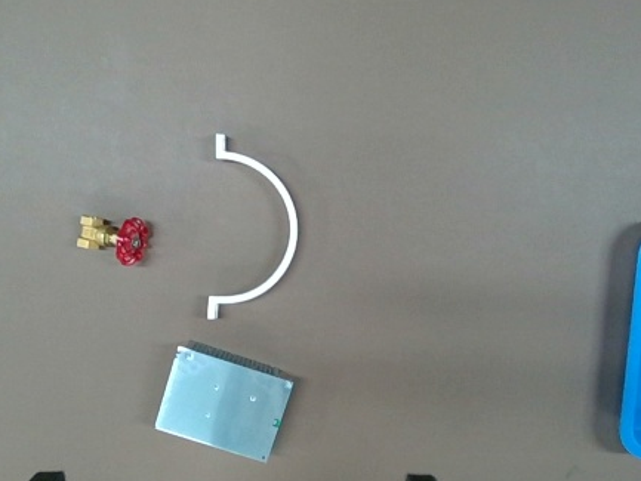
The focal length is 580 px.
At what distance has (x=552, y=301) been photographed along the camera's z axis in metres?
0.658

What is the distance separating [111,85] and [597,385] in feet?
2.085

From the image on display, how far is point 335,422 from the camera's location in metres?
0.650

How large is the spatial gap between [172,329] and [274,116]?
26.0 cm

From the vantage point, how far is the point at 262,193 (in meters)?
0.630

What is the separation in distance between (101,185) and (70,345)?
0.185m

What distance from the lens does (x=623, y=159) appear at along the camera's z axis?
653 millimetres

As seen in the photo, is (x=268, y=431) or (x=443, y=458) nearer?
(x=268, y=431)

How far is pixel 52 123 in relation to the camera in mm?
610

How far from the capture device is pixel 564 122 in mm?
647

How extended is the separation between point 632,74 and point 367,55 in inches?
11.06

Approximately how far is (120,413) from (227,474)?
14.3 cm

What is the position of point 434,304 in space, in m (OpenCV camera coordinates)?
(0.126, 0.072, 0.649)

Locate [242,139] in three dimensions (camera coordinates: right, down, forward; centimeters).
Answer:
(-8.5, -10.8, 62.5)

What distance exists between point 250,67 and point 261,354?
31.3cm

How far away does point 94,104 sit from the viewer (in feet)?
2.009

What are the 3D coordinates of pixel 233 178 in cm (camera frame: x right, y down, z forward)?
(-9.6, -6.7, 62.7)

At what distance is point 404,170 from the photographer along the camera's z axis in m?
0.638

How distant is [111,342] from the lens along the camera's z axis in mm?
628
